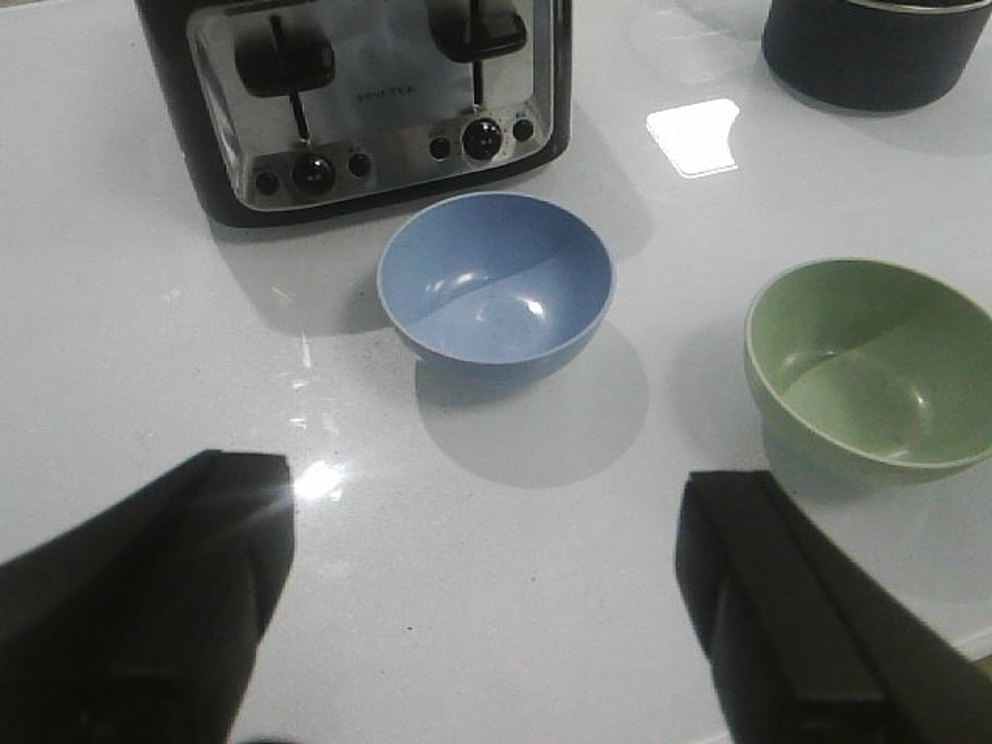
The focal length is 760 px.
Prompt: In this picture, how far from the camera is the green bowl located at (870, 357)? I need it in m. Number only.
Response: 0.436

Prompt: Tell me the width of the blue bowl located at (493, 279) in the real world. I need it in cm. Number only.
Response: 13.1

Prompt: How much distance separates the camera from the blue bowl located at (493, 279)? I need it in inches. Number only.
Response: 19.3

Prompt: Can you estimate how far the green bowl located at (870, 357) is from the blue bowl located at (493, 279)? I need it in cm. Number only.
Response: 22.7

